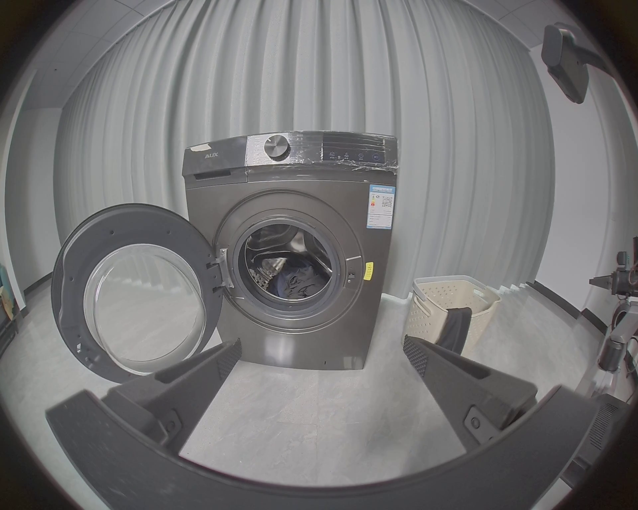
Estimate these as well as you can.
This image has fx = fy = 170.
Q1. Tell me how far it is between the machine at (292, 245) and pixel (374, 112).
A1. 0.876 m

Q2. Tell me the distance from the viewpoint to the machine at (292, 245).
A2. 0.769 m

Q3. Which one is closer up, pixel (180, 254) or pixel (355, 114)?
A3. pixel (180, 254)

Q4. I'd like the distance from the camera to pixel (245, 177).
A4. 0.396 m

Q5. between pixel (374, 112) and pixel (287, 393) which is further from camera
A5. pixel (374, 112)

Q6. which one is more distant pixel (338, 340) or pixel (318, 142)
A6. pixel (338, 340)

